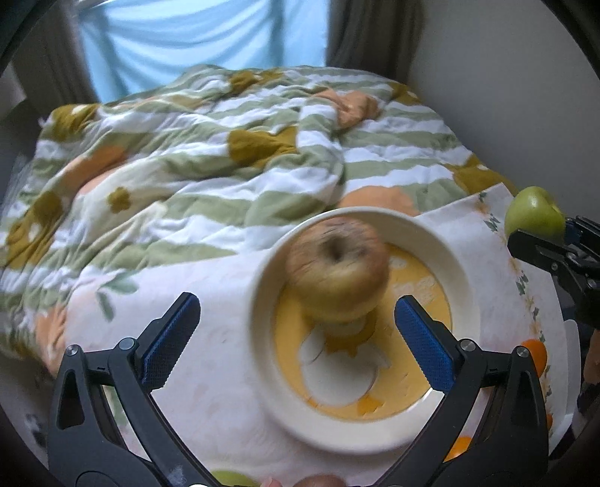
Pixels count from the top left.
[request] The bowl at (262, 277): less than 40 cm from camera?
[reply] Yes.
[request] Please verify whether the lens is less than 38 cm from point (371, 353).
[reply] Yes.
[request] I'm wondering how far point (228, 117) is from point (371, 353). (in cm) A rough figure will do. Answer in a sentence.
[reply] In the real scene, point (371, 353) and point (228, 117) are separated by 72 cm, point to point.
[request] How far is point (433, 127) from where the picture was taken (cm)? A rough figure will do. Answer in a sentence.
[reply] Looking through the camera, point (433, 127) is about 64 cm away.
[request] Check: point (288, 197) nearer than 29 cm to camera?
[reply] No.
[request] Tell me how much more distant point (298, 53) is than point (228, 117). (in cm) A rough figure will do. Answer in a sentence.
[reply] The depth of point (298, 53) minus the depth of point (228, 117) comes out to 37 cm.
[request] How far do you reckon the bowl at (262, 277) is from point (288, 197) (cm)? A rough figure will do. Tell me briefly.
[reply] Straight-line distance, the bowl at (262, 277) to point (288, 197): 26 cm.
